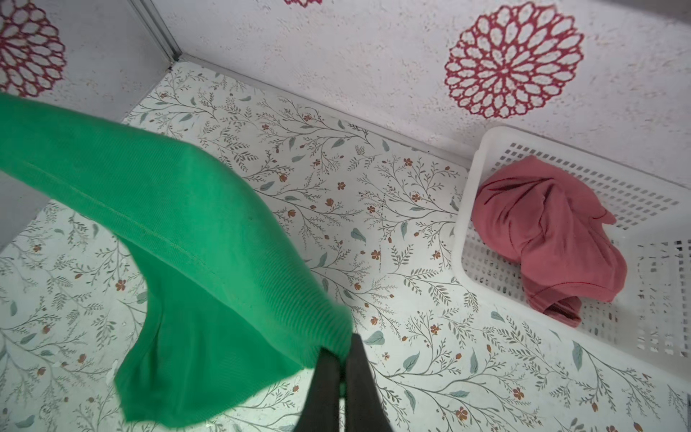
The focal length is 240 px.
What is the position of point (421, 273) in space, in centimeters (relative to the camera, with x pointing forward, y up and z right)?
(41.7, -10.2, 13.5)

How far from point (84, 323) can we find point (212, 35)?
1.886ft

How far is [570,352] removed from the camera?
1.226 feet

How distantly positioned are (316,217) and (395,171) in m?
0.181

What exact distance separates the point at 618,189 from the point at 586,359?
255 mm

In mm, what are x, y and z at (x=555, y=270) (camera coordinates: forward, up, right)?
(367, -86, 324)

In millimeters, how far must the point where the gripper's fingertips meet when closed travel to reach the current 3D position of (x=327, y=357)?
18

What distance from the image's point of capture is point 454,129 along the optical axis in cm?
48.4

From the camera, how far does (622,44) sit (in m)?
0.285

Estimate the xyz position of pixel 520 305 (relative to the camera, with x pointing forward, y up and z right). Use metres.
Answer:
(0.298, -0.111, 0.219)

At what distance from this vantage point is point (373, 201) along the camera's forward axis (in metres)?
0.464

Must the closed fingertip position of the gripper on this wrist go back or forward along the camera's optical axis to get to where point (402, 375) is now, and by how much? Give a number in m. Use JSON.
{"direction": "forward", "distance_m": 0.269}

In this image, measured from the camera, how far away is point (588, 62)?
312 millimetres

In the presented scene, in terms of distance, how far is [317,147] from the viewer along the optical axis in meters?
0.509

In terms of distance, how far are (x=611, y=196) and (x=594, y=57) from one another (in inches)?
8.71

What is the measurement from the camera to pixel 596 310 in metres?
0.392

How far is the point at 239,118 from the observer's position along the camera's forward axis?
53.5 centimetres

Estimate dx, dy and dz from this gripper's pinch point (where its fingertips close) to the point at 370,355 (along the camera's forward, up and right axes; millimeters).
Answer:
(279, -160, 42)

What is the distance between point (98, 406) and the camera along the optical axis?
0.350 m

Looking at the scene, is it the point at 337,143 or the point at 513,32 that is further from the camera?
the point at 337,143

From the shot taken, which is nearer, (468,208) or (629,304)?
(468,208)

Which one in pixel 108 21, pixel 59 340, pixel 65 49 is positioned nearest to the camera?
pixel 59 340

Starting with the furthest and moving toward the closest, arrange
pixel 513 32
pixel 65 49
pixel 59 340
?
pixel 65 49, pixel 59 340, pixel 513 32

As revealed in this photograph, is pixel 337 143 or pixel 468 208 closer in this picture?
pixel 468 208

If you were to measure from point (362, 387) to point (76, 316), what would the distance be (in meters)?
0.561

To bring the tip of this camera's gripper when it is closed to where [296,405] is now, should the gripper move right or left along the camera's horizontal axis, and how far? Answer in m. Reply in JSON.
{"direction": "left", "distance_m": 0.067}

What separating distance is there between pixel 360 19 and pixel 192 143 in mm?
399
